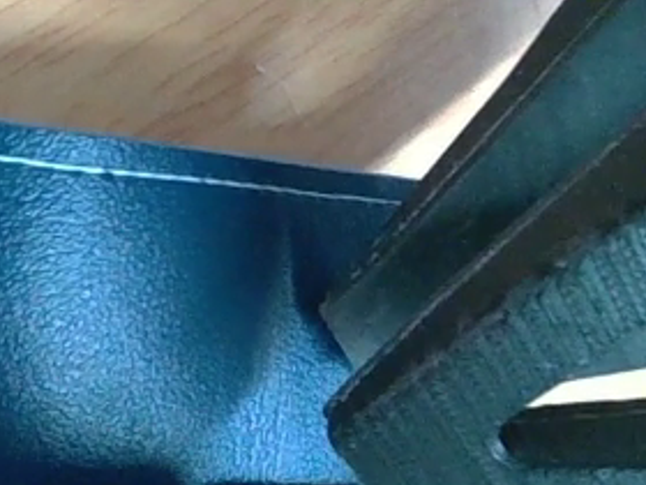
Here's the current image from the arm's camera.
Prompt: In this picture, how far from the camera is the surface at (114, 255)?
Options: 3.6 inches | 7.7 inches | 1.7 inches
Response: 3.6 inches

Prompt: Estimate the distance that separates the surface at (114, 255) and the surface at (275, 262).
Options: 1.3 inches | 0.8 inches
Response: 0.8 inches

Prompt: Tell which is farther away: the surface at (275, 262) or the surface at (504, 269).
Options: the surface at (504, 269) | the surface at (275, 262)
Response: the surface at (275, 262)

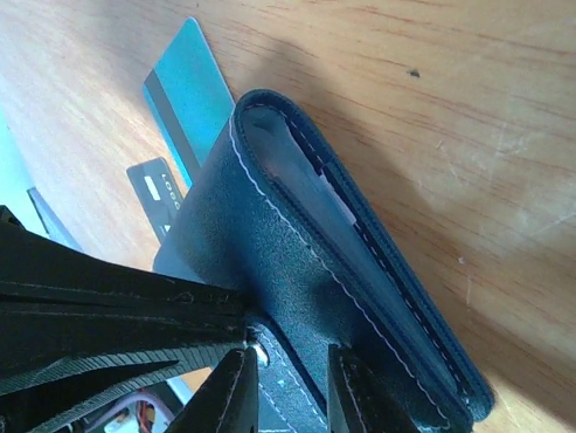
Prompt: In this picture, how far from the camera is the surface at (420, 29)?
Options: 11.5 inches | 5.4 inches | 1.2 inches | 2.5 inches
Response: 2.5 inches

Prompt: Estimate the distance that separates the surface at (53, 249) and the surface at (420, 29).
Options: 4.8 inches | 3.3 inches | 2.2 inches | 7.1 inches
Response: 3.3 inches

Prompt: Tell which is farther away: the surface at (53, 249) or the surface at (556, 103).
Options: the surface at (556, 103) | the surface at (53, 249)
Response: the surface at (53, 249)

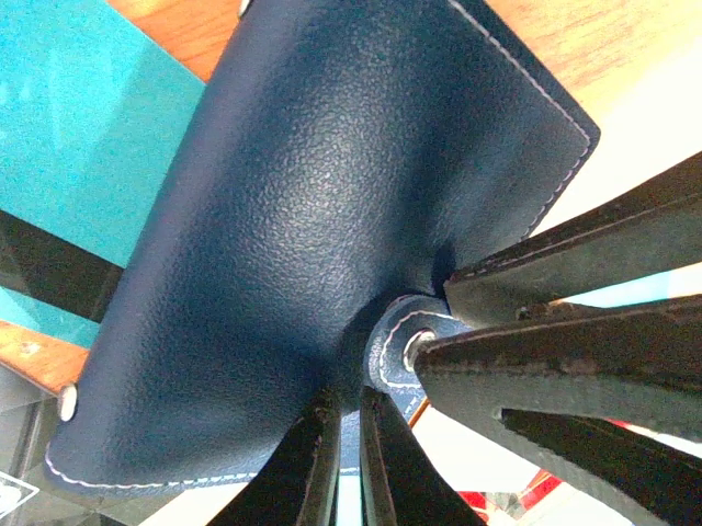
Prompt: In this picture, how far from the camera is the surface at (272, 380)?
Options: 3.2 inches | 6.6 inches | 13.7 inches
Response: 3.2 inches

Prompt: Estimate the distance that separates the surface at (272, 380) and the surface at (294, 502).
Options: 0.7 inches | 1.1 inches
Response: 1.1 inches

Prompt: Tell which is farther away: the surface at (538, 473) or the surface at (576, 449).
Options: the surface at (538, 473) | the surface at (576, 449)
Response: the surface at (538, 473)

